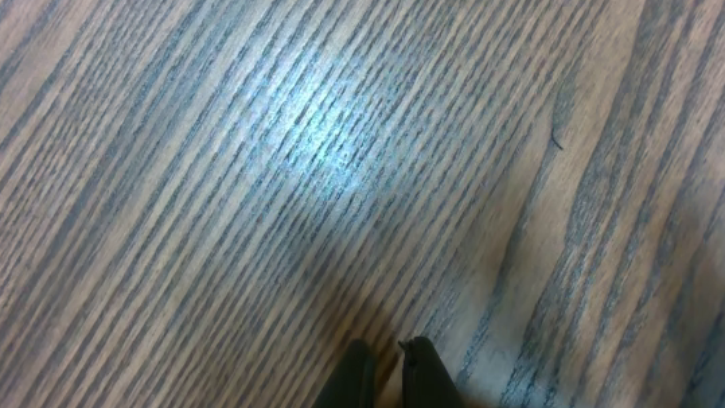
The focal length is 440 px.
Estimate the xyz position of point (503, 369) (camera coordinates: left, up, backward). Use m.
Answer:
(-0.035, -0.041, -0.105)

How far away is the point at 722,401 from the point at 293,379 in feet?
0.350

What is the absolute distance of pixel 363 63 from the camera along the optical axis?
0.109m

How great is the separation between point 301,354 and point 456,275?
0.043 m

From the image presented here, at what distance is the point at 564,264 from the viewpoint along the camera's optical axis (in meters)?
0.106

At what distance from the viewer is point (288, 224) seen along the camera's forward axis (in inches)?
4.27

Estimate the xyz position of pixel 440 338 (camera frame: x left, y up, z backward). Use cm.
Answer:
(-1.9, -3.3, -10.6)

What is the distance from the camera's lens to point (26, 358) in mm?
110

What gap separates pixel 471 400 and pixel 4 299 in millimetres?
117

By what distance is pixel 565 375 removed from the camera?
10.5 centimetres

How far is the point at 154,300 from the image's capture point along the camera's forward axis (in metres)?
0.109

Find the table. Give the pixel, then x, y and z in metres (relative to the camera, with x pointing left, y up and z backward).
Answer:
[355,154], at (0.002, 0.012, -0.108)

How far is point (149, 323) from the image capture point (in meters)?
0.109

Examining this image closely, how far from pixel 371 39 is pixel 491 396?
0.093 m

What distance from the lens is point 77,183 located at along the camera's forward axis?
11.1cm
